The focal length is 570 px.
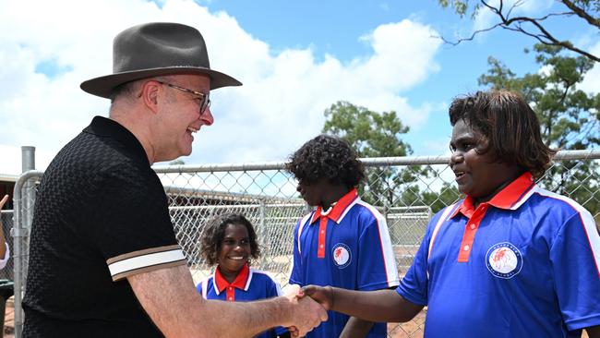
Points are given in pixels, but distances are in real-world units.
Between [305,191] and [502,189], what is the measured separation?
1678 mm

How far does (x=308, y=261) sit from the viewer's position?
349 centimetres

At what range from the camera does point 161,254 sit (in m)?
1.73

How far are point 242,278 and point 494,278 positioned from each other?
226 centimetres

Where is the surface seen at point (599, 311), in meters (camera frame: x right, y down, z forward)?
(1.00, 0.47, 1.91)

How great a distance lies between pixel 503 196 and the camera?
2.22 metres

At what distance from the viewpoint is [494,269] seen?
6.88 ft

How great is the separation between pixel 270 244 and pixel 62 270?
8199 mm

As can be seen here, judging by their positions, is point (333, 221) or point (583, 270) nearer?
point (583, 270)

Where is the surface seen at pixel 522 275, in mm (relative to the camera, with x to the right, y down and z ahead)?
(791, 378, 2039)

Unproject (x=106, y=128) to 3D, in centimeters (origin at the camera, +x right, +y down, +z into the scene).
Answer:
(-66, -14, 196)

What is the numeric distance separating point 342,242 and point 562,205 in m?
1.49

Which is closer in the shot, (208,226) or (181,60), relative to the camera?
(181,60)

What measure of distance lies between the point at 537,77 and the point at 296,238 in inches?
943

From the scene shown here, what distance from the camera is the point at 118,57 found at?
2119mm

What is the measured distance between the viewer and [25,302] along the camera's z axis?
76.5 inches

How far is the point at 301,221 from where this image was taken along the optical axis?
12.3 feet

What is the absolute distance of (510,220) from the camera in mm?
2152

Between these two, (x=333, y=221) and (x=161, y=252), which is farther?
(x=333, y=221)

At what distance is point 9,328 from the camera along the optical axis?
10062 millimetres

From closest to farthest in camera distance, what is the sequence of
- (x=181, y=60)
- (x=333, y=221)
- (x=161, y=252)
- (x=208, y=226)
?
(x=161, y=252) < (x=181, y=60) < (x=333, y=221) < (x=208, y=226)

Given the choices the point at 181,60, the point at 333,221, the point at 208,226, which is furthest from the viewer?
the point at 208,226

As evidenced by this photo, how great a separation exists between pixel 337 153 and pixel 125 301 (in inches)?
84.2
